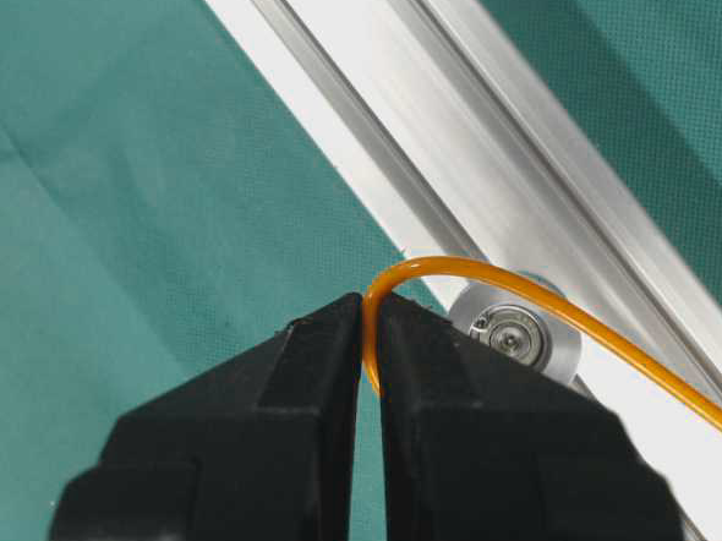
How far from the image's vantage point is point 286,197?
0.860ft

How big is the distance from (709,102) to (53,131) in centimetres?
21.3

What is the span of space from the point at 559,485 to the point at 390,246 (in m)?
0.185

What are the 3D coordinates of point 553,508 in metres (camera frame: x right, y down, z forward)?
(0.017, 0.021, 0.070)

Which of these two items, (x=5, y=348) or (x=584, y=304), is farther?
(x=5, y=348)

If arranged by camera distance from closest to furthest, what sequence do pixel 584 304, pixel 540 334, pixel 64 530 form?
pixel 64 530
pixel 540 334
pixel 584 304

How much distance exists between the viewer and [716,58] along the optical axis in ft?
0.743

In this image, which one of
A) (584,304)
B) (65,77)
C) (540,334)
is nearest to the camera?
(540,334)

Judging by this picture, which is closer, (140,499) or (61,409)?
(140,499)

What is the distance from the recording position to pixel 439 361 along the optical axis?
4.08 inches

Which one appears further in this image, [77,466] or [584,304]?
[77,466]

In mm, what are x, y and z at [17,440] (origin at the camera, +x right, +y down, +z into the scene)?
(-128, 63, 297)

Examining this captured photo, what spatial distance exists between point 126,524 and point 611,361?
175 millimetres

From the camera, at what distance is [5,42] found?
277 mm

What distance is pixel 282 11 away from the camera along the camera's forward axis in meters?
0.233

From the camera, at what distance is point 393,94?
22.4 centimetres

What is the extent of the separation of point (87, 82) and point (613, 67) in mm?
172

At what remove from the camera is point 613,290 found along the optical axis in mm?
216

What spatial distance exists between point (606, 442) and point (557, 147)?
15.0 centimetres

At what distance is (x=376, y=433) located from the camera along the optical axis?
262mm

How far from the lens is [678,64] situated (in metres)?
0.229

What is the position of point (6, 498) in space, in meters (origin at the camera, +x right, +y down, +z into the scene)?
(-0.134, 0.087, 0.301)

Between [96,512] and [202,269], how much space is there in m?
0.207
